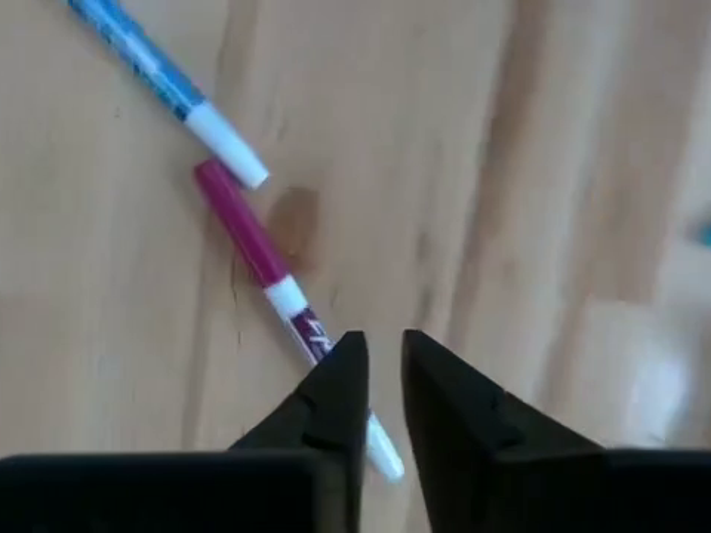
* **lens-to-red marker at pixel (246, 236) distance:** 0.161 m
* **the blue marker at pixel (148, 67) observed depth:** 0.148 m
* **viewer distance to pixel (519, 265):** 0.190 m
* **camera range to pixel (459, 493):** 0.068 m
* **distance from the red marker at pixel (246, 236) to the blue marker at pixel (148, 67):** 0.061 m
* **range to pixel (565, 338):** 0.198 m
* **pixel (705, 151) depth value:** 0.200 m
